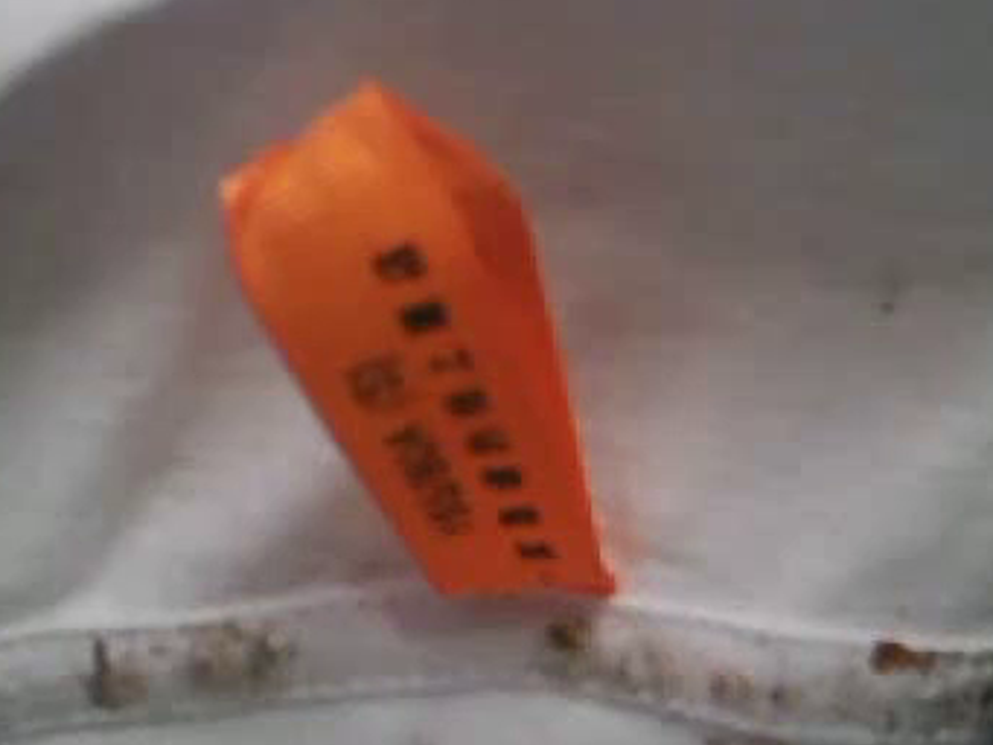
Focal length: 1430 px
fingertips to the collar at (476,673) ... 0.4 cm.
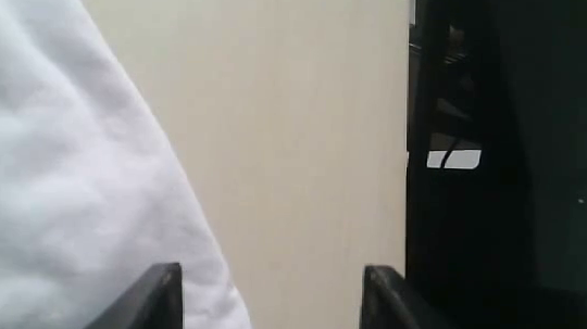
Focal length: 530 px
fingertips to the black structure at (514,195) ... 33.1 cm.
